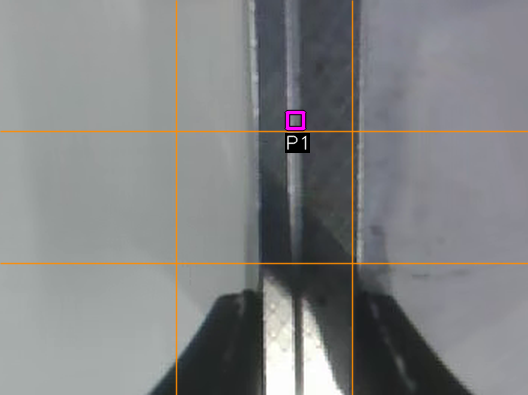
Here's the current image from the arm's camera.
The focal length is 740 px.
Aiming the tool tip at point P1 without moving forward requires 0.002 m left and 0.038 m up.
